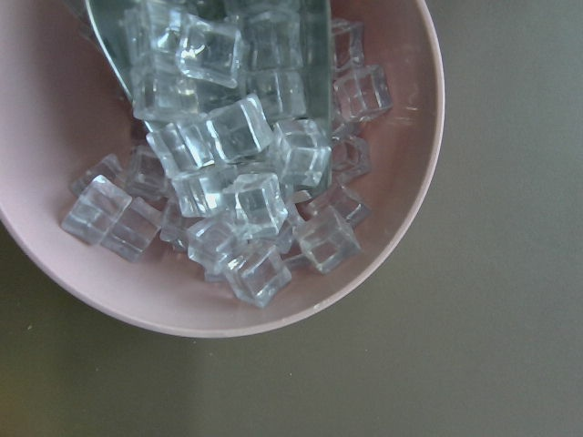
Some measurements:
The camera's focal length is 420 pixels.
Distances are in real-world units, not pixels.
For the log: distance between the point at x=190, y=34 and the point at x=375, y=253? approximately 124 mm
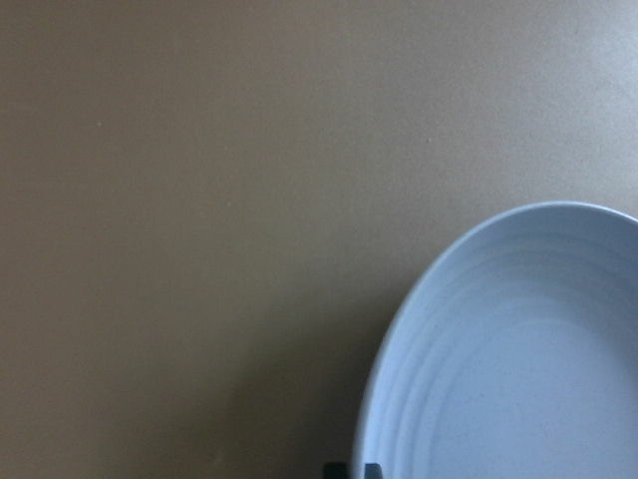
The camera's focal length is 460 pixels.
For the log: distance between the point at x=124, y=80 and the point at x=305, y=448? approximately 159 mm
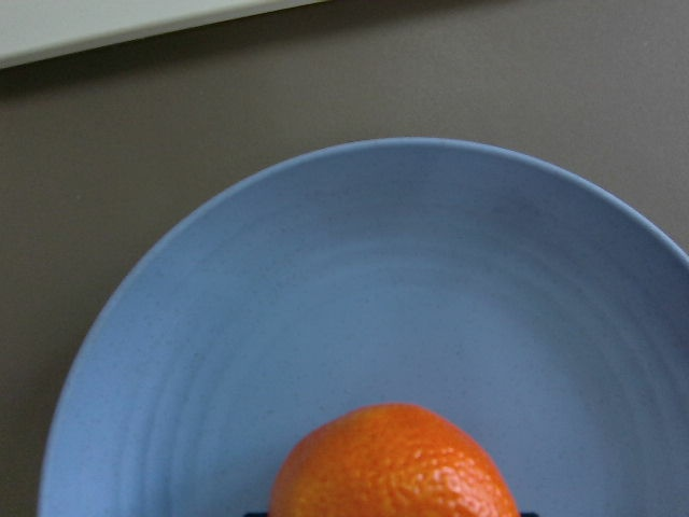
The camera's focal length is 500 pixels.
For the log: distance between the point at x=613, y=84 and the point at x=125, y=169? approximately 195 mm
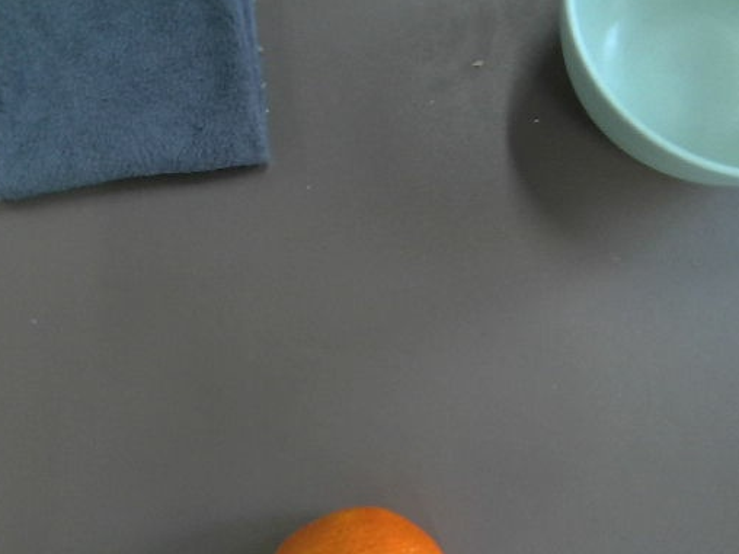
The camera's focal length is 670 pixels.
For the log: distance between the point at x=282, y=416 and the point at x=96, y=423? approximately 77 mm
